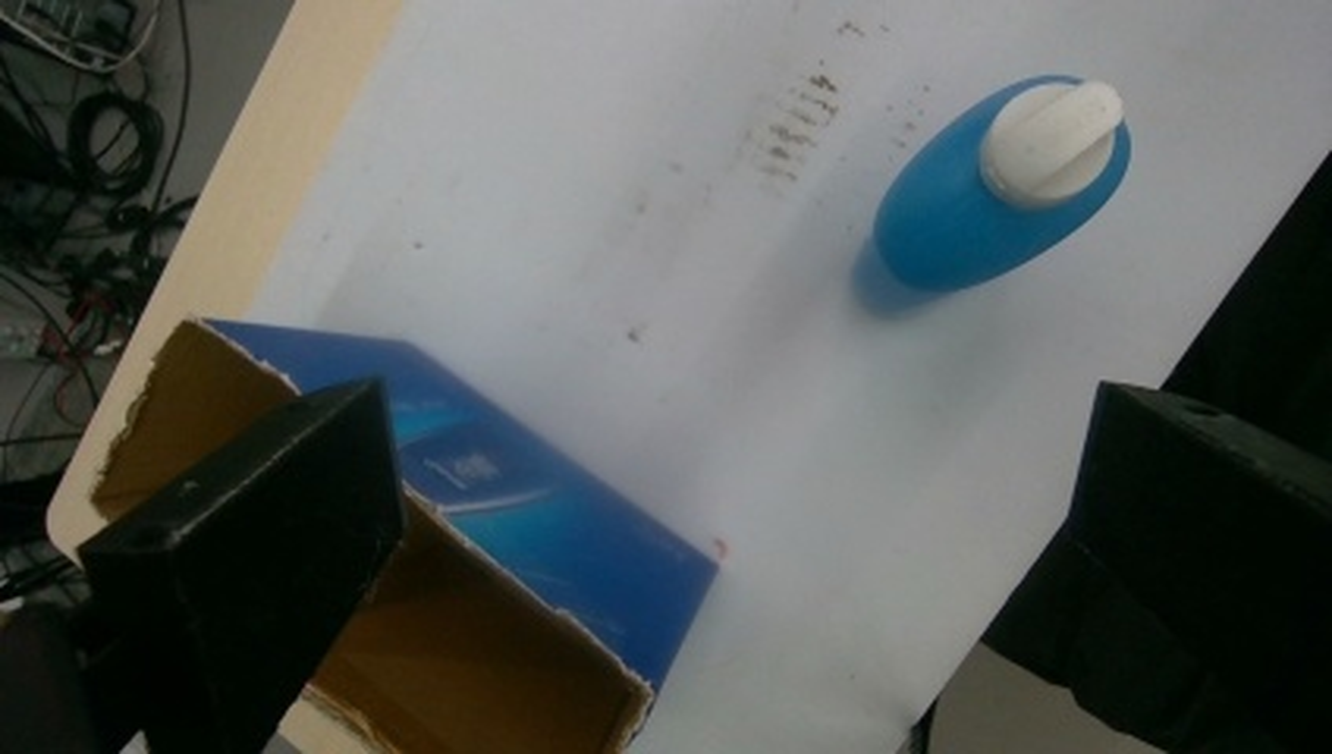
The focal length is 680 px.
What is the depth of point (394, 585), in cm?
37.8
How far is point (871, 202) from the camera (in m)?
0.384
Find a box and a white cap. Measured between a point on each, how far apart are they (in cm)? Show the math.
Box: at (510, 639), depth ≈ 40.8 cm
White cap: at (1047, 149), depth ≈ 18.9 cm
Offset in the image plane ≈ 29.8 cm
Depth offset = 40.8 − 18.9 = 21.9 cm
Straight-line distance = √(offset in the image plane² + depth offset²) = √(29.8² + 21.9²) = 37.0 cm
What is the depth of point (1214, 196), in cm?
34.9
